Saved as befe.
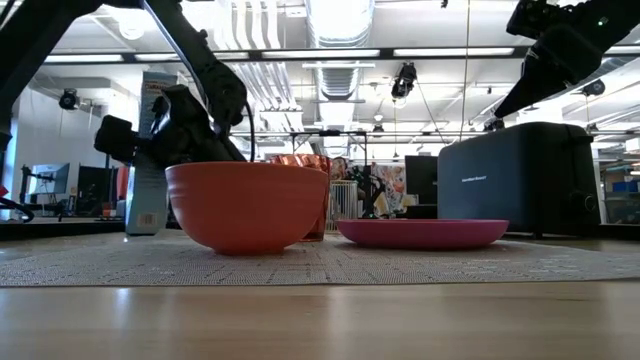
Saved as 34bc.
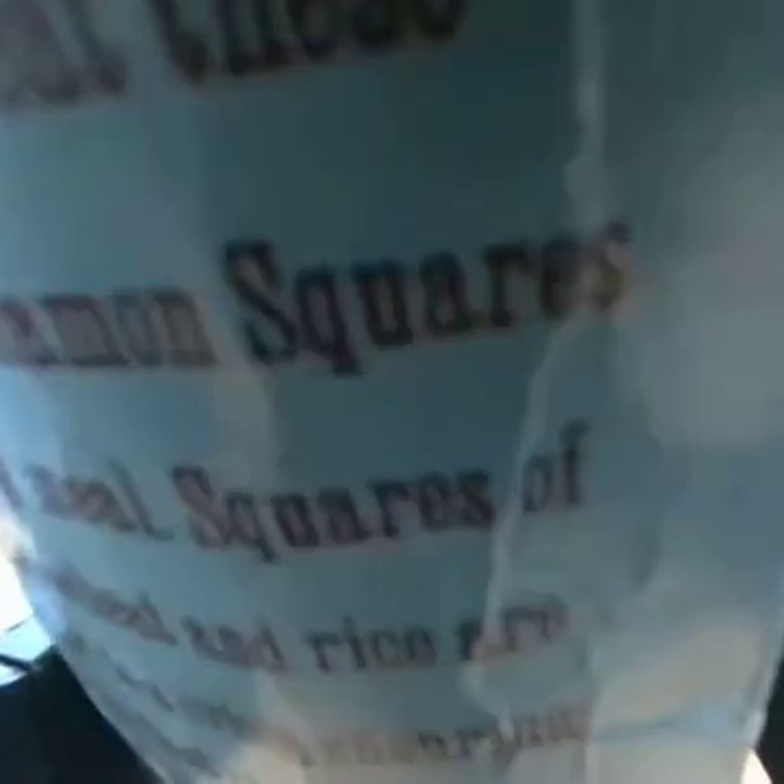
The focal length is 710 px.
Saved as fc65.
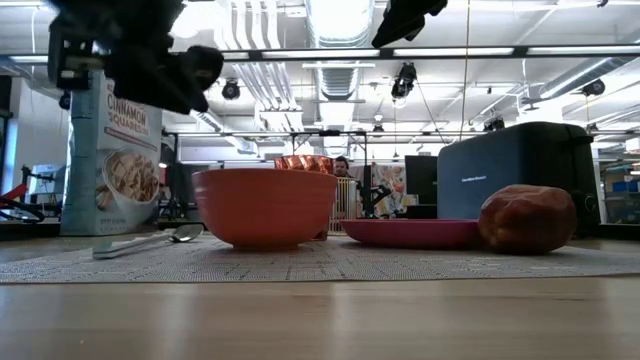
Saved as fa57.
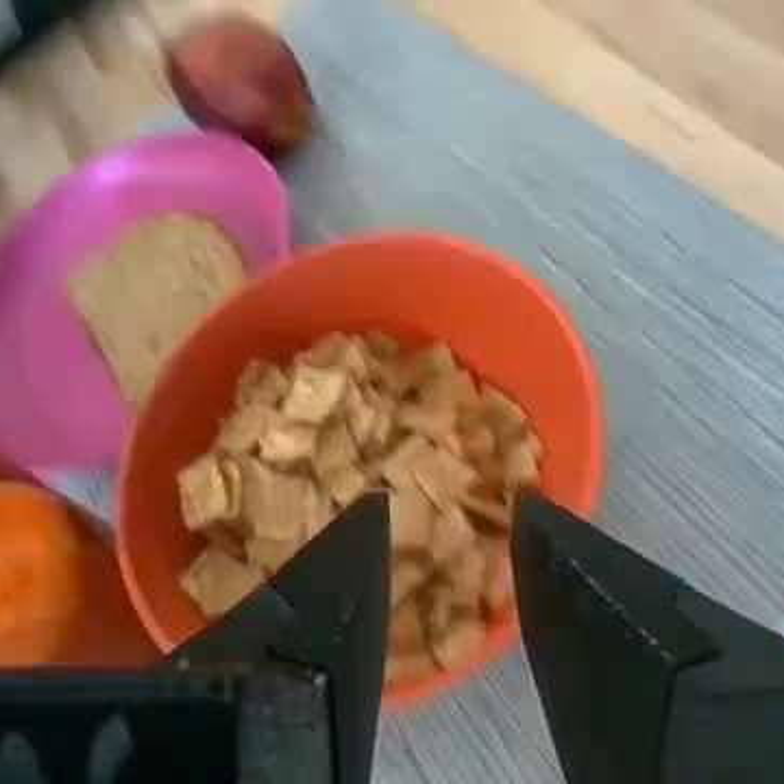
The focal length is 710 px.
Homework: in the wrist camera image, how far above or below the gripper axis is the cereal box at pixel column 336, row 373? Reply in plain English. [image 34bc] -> Around 4.1 centimetres up, I think.
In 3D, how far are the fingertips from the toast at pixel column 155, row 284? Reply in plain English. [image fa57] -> 26.0 centimetres.
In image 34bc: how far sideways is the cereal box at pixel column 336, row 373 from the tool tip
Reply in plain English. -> Best guess: 1.3 centimetres left.
